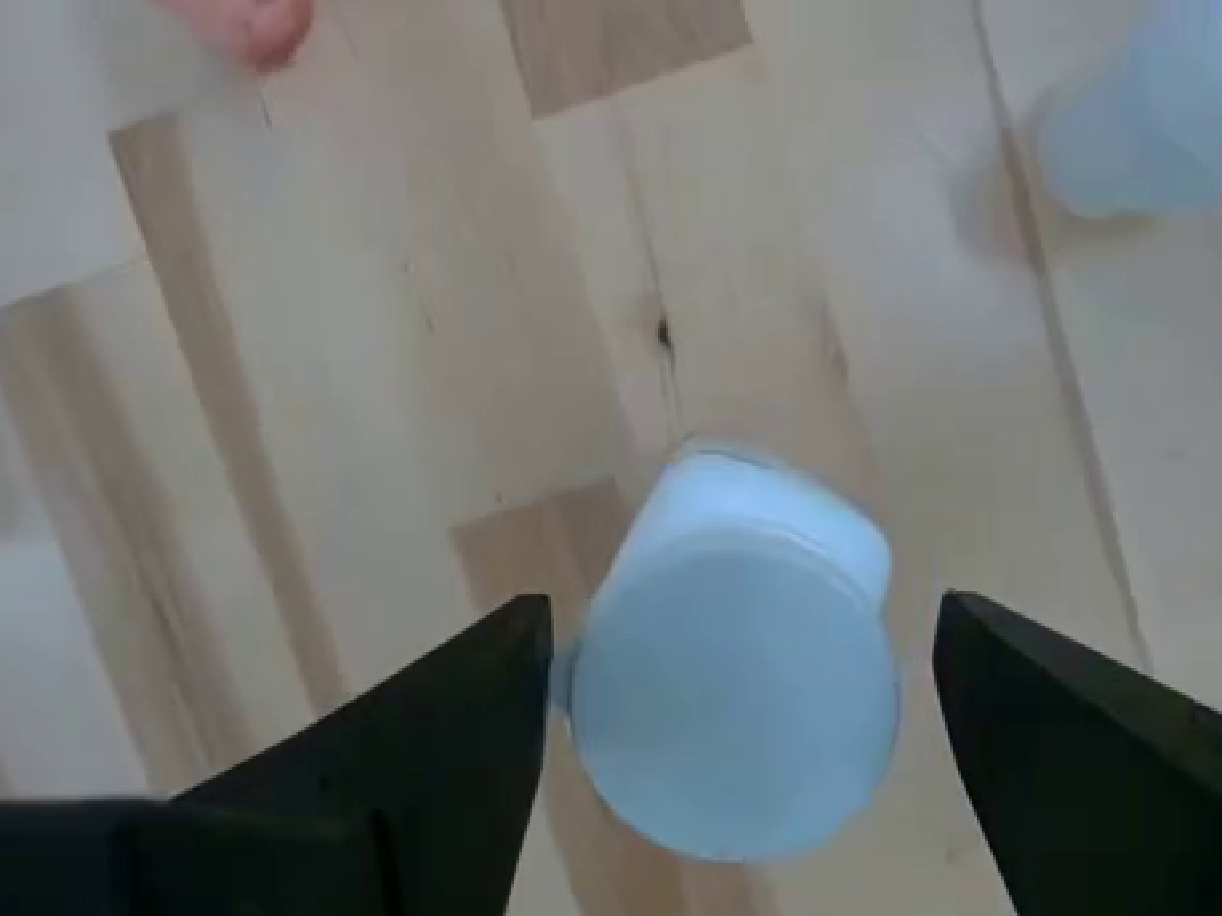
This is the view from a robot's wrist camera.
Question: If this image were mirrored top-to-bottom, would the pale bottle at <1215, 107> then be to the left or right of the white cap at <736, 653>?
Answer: right

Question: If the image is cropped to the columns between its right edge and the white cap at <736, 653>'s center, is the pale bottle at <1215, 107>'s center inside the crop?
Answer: yes

